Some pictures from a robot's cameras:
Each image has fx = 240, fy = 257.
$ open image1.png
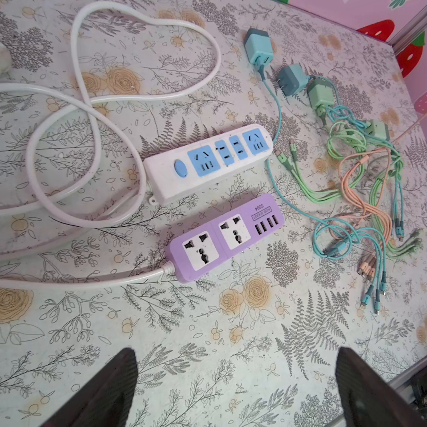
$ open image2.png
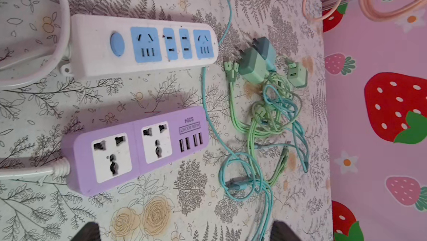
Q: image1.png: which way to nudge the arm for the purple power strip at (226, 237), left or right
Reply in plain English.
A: With the gripper as reference, the purple power strip at (226, 237) sits to the left.
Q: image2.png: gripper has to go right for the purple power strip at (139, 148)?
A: No
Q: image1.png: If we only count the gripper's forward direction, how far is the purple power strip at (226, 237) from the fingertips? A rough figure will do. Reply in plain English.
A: The approach depth from the fingertips to the purple power strip at (226, 237) is about 19 centimeters.
